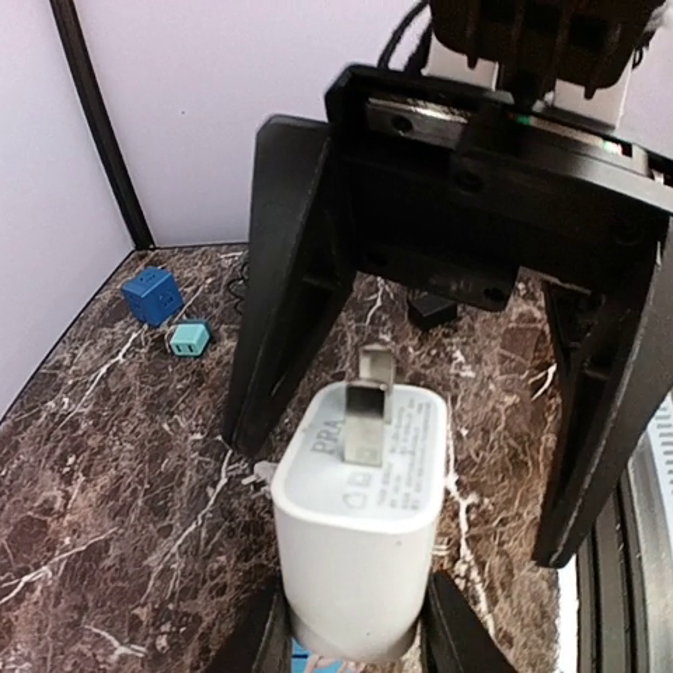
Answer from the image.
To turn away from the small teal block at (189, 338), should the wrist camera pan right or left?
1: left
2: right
2

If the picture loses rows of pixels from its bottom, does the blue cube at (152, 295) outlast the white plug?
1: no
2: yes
2

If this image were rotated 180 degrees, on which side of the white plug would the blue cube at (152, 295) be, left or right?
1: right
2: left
1

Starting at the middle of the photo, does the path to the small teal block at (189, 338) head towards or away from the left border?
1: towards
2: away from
1

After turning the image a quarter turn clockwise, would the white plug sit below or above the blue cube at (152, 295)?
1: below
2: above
1

